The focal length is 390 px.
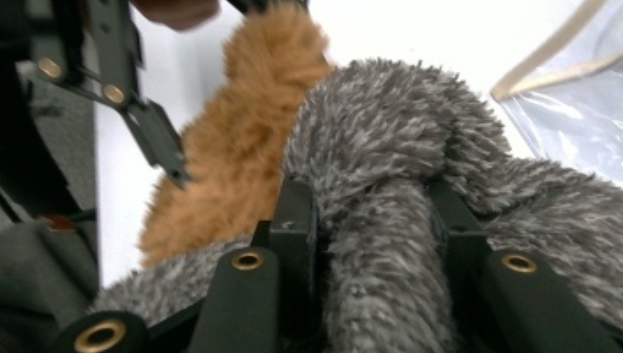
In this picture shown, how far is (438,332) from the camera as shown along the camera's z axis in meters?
0.062

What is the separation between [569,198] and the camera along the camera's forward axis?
9.1 cm

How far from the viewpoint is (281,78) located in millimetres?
138

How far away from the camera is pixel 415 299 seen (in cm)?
6.3

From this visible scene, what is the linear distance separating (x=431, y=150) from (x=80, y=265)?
1.139ft

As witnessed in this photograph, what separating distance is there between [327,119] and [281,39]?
2.56 inches

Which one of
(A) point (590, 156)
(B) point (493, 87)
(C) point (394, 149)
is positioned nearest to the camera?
(C) point (394, 149)

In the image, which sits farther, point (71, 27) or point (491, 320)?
point (71, 27)

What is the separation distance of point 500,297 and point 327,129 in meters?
0.049

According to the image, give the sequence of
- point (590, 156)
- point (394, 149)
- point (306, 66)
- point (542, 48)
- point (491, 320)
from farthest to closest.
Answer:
point (590, 156), point (542, 48), point (306, 66), point (394, 149), point (491, 320)

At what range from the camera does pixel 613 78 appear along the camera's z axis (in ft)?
0.950

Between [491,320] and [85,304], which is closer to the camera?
[491,320]

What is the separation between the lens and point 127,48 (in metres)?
0.142

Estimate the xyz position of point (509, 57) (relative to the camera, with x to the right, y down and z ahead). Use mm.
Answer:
(163, -98, 309)

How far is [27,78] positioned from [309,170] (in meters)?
1.590

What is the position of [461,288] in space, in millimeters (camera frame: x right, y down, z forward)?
(28, 21, 71)

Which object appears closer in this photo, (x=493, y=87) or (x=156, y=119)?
(x=156, y=119)

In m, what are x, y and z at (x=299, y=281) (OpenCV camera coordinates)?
(-0.002, 0.020, 0.073)

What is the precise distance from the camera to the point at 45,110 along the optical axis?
1.227 meters

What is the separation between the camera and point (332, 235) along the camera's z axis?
0.081 meters

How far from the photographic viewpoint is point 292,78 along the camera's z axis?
0.450 feet

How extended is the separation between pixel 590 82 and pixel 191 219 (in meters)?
0.312

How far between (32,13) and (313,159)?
0.387 feet
